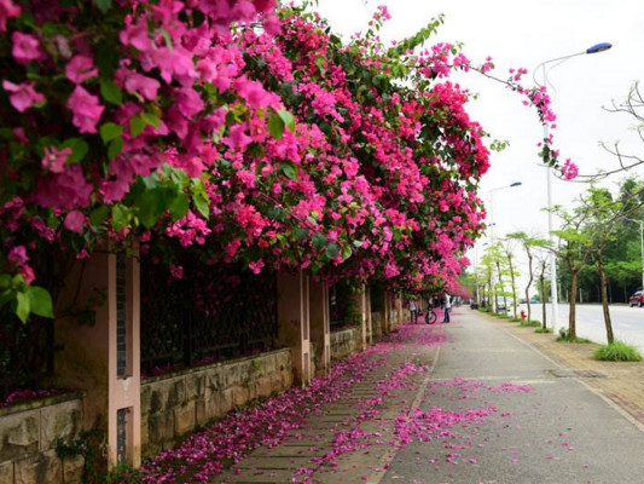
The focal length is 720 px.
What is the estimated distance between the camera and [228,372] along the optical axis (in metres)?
9.10

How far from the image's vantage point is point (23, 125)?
187 centimetres

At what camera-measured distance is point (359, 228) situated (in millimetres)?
7503

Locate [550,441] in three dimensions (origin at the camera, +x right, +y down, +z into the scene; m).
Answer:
(2.34, 2.04, 7.36)

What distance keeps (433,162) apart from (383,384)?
4.45 meters

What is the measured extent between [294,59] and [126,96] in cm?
668

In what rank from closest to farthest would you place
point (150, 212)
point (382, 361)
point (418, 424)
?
point (150, 212) < point (418, 424) < point (382, 361)

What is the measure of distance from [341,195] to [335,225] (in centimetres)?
66

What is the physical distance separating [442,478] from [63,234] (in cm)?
407

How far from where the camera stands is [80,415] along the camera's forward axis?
5.82 metres

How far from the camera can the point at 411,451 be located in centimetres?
704

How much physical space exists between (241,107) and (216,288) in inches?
270

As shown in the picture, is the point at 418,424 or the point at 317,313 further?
the point at 317,313

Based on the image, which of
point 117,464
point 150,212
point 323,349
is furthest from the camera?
point 323,349

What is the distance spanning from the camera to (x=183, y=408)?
766 cm

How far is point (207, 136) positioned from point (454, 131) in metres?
8.06

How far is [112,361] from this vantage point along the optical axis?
600 centimetres

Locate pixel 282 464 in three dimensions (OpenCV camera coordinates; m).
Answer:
(-0.38, 2.09, 6.77)

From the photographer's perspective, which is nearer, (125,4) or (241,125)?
(125,4)

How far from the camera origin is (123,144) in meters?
1.89

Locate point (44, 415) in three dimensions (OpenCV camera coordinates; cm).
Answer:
(-205, 128, 530)

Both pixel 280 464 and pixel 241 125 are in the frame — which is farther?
pixel 280 464

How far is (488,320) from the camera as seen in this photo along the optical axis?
44.8 m
